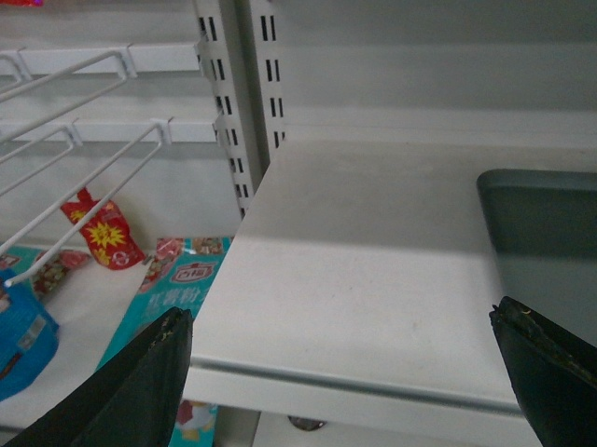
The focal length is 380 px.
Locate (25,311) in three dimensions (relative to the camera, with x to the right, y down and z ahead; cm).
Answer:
(-40.2, 12.0, 54.3)

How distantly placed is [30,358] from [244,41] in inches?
21.27

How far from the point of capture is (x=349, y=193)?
17.12 inches

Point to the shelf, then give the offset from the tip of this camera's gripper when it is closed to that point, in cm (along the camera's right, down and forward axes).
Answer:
(373, 251), offset (5.8, -0.1, 25.8)

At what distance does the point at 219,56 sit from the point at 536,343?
49.6 centimetres

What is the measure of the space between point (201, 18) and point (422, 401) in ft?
1.562

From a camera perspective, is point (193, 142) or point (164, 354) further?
point (193, 142)

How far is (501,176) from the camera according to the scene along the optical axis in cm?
41.1

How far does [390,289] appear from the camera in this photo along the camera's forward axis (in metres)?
0.322

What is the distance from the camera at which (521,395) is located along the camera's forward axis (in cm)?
8.9

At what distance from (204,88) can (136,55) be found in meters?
0.088

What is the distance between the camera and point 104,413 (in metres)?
0.065

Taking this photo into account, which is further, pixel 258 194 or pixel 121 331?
pixel 121 331

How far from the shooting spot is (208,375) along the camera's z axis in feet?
0.917

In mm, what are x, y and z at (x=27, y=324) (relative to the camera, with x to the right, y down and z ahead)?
(-399, 139, 542)

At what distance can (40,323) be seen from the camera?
1.855 ft

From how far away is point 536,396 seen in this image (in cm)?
8.3

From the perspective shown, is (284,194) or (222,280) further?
(284,194)
